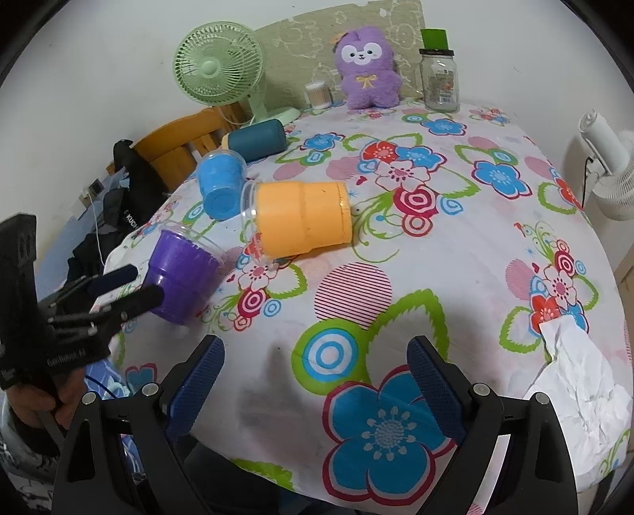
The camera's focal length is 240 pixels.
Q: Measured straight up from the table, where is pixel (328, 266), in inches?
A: Its height is 0 inches.
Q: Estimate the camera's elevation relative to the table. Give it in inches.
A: It's 6 inches up.
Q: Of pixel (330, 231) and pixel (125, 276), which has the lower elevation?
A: It's pixel (330, 231).
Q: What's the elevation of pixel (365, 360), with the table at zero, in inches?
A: Its height is 0 inches.
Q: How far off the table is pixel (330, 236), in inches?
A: Its height is 1 inch.
